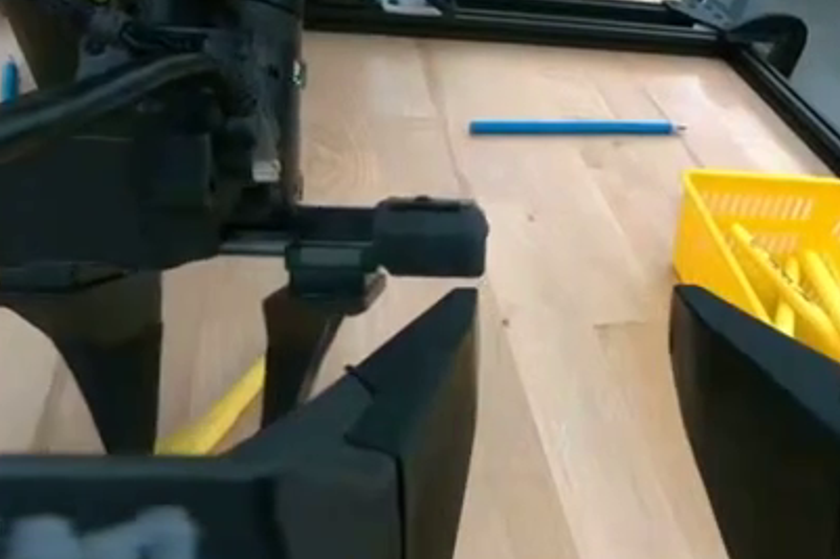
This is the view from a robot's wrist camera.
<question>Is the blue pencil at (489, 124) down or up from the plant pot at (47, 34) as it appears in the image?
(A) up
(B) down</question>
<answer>B</answer>
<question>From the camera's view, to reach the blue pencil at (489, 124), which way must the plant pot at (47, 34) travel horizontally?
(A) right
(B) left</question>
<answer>A</answer>
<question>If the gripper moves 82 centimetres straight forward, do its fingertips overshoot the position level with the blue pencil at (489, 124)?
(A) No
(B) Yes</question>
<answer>B</answer>
